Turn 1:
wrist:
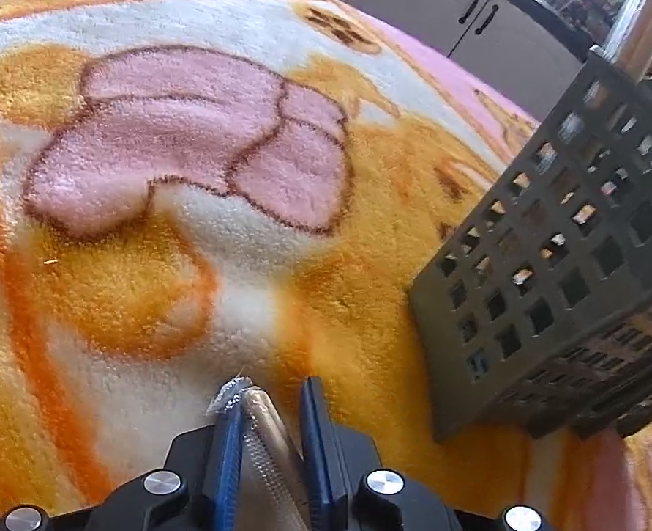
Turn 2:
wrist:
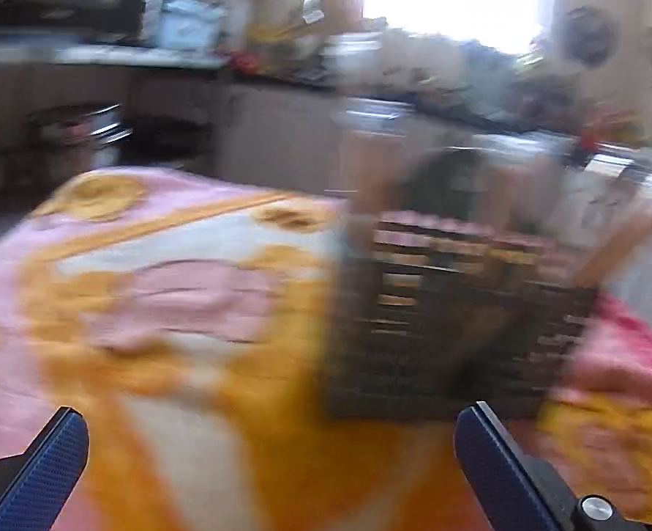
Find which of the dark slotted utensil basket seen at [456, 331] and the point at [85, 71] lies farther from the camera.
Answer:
point at [85, 71]
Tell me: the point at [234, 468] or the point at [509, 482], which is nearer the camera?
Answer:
point at [509, 482]
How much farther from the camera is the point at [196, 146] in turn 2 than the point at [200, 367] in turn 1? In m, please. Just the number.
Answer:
1.379
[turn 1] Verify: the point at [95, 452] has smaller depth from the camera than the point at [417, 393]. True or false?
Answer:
True.
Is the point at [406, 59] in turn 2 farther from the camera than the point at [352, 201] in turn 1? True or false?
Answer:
True.
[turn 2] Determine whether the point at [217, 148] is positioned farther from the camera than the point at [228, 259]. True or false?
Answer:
True.
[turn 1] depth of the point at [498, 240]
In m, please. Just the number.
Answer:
0.148
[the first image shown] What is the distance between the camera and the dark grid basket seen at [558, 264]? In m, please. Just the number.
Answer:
0.122
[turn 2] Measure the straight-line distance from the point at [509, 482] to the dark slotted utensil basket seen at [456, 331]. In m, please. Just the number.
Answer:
0.168
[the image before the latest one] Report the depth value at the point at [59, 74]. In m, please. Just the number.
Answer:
0.166
